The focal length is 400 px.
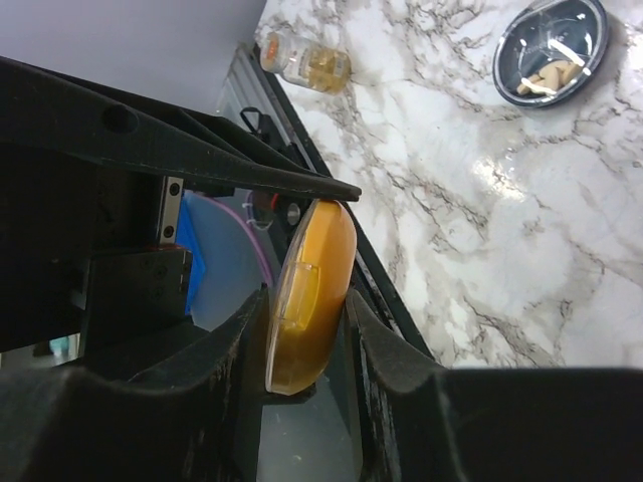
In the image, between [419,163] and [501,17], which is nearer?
[501,17]

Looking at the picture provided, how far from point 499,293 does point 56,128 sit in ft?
0.990

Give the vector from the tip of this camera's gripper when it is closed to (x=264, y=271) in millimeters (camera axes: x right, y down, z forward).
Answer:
(-86, 24, 461)

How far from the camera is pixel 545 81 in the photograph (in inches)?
10.69

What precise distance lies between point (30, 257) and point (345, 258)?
0.103 m

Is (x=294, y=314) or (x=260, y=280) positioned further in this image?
(x=260, y=280)

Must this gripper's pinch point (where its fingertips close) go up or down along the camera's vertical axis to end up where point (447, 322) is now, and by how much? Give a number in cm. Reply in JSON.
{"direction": "down", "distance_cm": 5.1}

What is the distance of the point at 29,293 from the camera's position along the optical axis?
0.469 ft

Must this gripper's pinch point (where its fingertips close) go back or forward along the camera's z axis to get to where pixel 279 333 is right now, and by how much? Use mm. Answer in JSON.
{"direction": "back", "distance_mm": 34}

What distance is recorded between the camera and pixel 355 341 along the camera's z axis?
9.5 cm

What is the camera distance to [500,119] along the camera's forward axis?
0.311 m

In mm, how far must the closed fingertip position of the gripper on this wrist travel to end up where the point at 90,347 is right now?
89

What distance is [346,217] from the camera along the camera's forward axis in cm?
13.9

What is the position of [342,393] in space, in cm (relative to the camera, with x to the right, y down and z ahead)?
(2.1, 17.5, 45.8)

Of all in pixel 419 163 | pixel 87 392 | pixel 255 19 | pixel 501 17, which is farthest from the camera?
pixel 255 19

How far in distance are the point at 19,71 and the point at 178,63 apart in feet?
2.246

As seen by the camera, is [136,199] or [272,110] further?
[272,110]

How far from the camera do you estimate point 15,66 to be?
0.100 meters

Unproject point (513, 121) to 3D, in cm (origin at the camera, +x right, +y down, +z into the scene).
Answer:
(14.7, -9.4, 30.2)

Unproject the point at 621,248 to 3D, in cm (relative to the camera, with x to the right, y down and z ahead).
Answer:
(18.7, 0.3, 24.6)

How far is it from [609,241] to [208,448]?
10.96 inches

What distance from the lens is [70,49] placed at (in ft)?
2.034

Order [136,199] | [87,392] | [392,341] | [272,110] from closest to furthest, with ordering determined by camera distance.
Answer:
[87,392] < [392,341] < [136,199] < [272,110]

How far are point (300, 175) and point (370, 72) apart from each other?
13.66 inches

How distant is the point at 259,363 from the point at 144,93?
2.480 ft

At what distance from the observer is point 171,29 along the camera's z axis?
65.2 cm

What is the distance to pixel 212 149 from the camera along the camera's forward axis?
0.126 m
